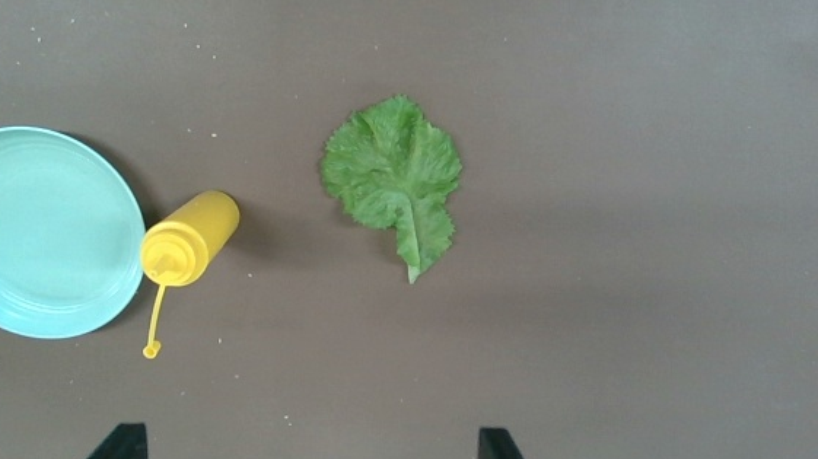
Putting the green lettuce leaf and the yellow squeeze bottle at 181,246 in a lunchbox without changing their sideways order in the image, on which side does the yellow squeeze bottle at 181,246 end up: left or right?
Left.

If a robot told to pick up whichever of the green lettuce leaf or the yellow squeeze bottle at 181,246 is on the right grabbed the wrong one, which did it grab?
The yellow squeeze bottle.

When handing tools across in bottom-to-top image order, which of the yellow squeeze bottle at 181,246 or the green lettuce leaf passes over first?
The yellow squeeze bottle.

